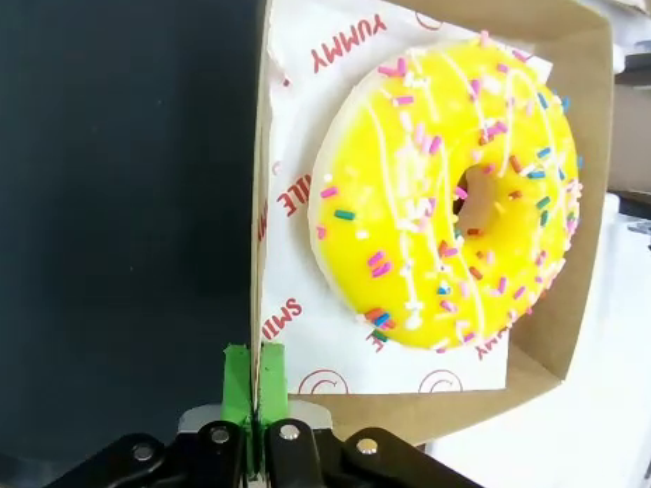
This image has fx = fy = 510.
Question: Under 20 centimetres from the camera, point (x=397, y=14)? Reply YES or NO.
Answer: YES

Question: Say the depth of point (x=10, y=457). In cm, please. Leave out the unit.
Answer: 21.2

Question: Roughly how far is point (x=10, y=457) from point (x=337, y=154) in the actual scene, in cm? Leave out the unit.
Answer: 22.5

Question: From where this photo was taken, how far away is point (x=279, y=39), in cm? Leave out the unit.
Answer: 13.9

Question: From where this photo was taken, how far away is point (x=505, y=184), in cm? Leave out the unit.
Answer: 15.1

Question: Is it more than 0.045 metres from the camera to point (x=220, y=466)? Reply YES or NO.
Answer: YES

